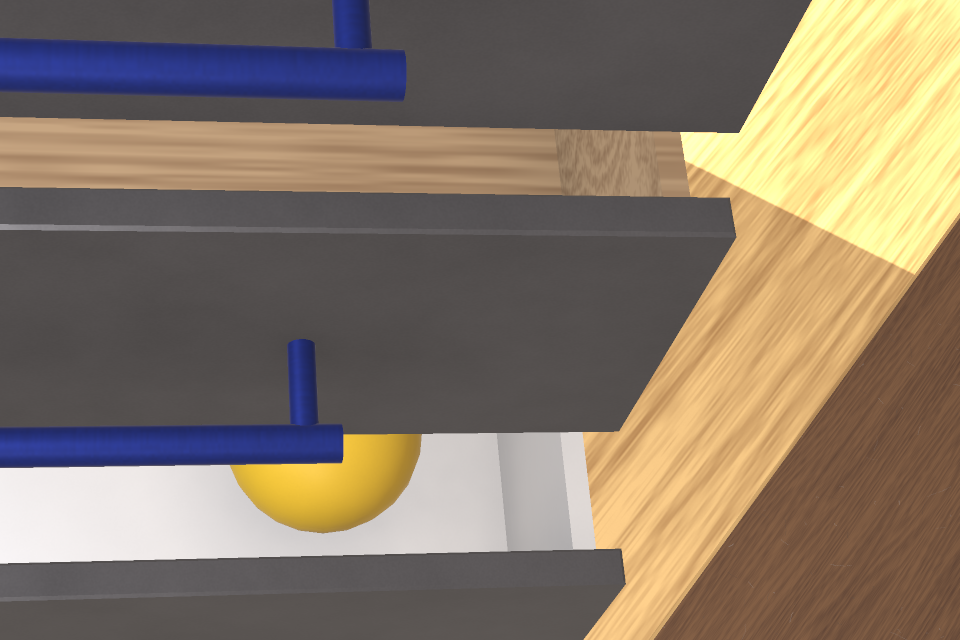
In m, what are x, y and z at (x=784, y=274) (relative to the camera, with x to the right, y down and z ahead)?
(0.168, -0.025, 0.962)

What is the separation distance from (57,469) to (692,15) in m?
0.372

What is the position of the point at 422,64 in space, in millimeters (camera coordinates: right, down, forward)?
(-14, -61, 414)

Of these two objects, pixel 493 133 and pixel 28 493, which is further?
pixel 28 493

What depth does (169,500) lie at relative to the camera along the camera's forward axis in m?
0.682

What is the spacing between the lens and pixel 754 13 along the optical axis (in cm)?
40.6

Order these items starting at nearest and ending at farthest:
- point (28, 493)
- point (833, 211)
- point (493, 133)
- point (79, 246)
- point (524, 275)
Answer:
point (79, 246) < point (524, 275) < point (493, 133) < point (28, 493) < point (833, 211)

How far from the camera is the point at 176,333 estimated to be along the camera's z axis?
0.478m

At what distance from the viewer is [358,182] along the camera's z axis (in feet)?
1.948

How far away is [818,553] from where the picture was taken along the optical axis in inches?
64.55

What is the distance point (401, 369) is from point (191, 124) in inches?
5.40

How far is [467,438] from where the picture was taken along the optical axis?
71.5 centimetres

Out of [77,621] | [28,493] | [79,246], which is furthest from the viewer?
[28,493]

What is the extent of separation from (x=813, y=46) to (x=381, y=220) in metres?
0.654

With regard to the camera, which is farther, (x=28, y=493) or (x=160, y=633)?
(x=28, y=493)

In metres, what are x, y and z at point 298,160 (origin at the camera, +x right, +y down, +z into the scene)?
(-0.062, -0.054, 0.594)

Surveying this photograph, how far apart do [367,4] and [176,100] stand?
0.072 m

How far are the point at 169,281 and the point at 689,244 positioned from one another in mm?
136

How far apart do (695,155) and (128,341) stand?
1.843ft

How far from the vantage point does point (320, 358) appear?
1.642 feet

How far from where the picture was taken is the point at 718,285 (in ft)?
3.123

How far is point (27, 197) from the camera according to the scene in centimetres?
42.5
